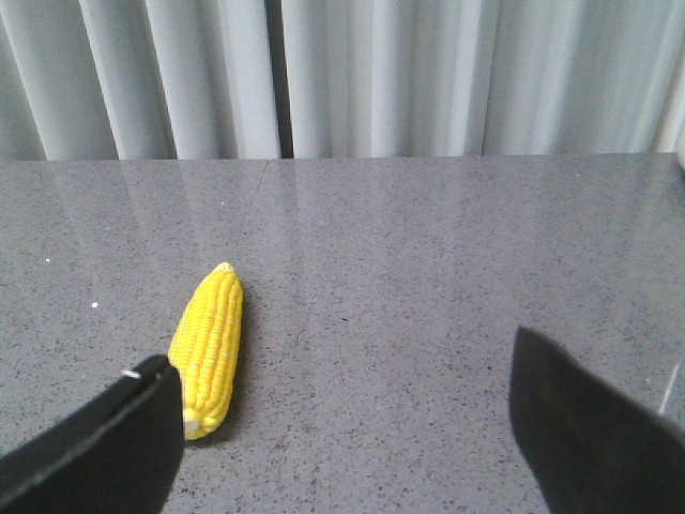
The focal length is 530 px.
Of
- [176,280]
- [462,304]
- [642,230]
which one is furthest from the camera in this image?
[642,230]

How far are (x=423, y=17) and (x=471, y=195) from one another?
23.5cm

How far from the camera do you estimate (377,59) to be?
0.685m

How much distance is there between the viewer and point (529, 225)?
0.587 m

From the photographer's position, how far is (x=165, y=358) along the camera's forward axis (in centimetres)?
11.2

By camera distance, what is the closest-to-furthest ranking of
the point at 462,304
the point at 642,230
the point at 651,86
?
the point at 462,304 → the point at 642,230 → the point at 651,86

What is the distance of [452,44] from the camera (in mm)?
682

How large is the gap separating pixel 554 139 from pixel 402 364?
482 millimetres

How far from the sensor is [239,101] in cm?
73.8

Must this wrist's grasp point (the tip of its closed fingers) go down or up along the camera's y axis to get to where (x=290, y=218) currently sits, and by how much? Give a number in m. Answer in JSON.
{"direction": "up", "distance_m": 0.062}

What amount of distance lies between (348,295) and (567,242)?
24.4cm

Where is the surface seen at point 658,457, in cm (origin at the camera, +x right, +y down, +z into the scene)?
(4.3, 2.8, 7.1)

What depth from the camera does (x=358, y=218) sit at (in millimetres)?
613

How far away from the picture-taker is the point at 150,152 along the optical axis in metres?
0.792

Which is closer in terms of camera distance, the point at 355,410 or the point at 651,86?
the point at 355,410

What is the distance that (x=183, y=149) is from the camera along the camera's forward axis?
0.775 metres

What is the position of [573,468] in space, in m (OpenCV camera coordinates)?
(0.040, 0.038, 0.091)

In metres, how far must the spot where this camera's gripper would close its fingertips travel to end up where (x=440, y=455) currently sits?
0.258

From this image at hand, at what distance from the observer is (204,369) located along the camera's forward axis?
35.3 cm

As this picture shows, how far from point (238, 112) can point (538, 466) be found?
0.709 m

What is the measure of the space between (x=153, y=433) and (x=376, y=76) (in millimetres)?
658

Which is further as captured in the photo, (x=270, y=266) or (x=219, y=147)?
(x=219, y=147)

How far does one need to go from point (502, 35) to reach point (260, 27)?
31.1 centimetres

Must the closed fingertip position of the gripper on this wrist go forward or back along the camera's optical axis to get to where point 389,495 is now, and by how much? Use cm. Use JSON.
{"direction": "forward", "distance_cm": 20.5}

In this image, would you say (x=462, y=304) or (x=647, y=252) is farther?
(x=647, y=252)

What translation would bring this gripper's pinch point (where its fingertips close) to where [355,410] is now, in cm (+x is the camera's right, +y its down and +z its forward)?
(0.9, 8.6, 26.0)

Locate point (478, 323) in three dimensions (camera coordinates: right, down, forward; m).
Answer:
(0.119, 0.068, 0.451)
